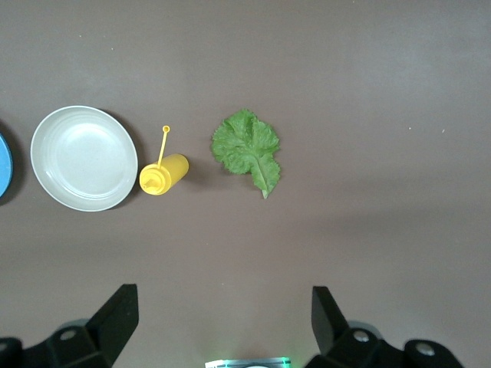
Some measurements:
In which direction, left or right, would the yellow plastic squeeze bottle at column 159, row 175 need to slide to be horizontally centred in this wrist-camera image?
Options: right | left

right

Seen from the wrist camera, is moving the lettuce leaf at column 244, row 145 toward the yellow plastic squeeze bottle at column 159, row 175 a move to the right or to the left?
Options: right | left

left

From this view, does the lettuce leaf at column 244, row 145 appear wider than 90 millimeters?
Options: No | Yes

Yes

